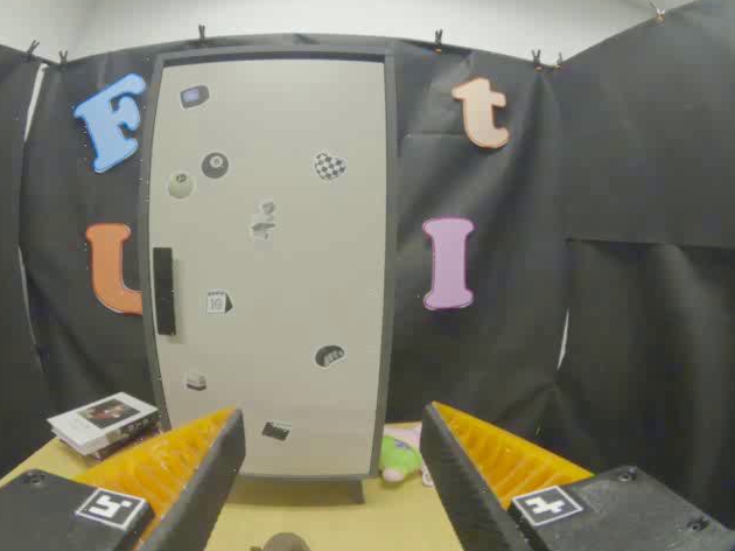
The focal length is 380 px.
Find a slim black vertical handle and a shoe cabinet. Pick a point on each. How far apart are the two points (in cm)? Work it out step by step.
Slim black vertical handle: at (163, 291), depth ≈ 52.6 cm
Shoe cabinet: at (270, 266), depth ≈ 53.4 cm
Offset in the image plane ≈ 16.7 cm
Depth offset = 53.4 - 52.6 = 0.8 cm
Straight-line distance = sqrt(offset in the image plane^2 + depth offset^2) = sqrt(16.7^2 + 0.8^2) = 16.7 cm
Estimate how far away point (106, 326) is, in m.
1.060
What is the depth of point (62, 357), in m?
1.051
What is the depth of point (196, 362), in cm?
55.3
